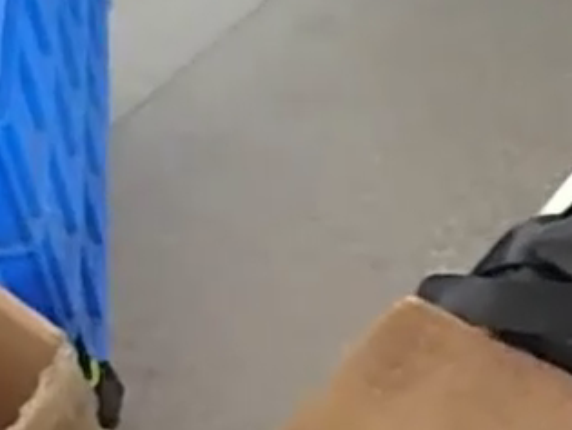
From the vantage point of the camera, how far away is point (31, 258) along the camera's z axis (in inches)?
50.53

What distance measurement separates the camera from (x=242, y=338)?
1870 millimetres

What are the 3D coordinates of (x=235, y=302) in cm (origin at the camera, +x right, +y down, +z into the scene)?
(-7.7, 13.4, 193.4)

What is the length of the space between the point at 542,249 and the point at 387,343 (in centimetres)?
9.1

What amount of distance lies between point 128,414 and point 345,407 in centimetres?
122.1

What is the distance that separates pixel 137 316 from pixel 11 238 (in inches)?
26.36

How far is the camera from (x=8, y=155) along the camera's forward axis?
119.3cm

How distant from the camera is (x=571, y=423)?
0.576m

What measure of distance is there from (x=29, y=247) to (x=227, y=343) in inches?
25.09

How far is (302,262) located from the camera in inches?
78.14

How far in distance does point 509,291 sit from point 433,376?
0.058 metres

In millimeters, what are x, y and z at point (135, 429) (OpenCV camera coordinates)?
(-212, 304, 1799)

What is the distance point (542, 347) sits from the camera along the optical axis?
0.612 m

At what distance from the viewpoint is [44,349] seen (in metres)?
0.928

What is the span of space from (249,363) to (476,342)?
122.2cm

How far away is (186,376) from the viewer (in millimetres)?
1851

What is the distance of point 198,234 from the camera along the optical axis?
6.781 feet

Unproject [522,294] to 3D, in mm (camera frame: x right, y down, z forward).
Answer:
(116, 39, 607)
